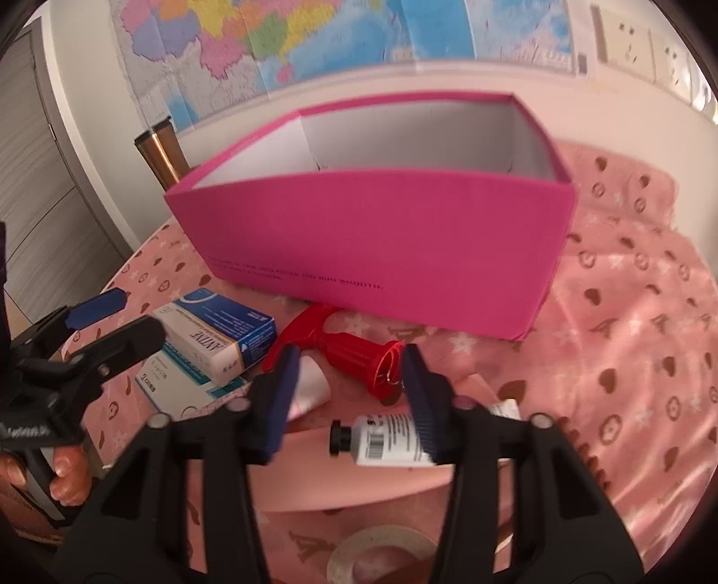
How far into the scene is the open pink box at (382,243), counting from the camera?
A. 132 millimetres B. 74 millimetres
A. 132 millimetres
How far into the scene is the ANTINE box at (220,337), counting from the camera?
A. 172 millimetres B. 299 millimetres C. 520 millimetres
A. 172 millimetres
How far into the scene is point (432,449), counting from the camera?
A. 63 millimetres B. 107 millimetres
A. 63 millimetres
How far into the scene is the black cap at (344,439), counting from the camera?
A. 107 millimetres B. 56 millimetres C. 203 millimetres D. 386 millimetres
A. 107 millimetres
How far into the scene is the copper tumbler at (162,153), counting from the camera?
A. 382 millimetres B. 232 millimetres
A. 382 millimetres
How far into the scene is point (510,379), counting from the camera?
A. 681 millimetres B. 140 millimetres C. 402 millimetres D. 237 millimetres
B. 140 millimetres
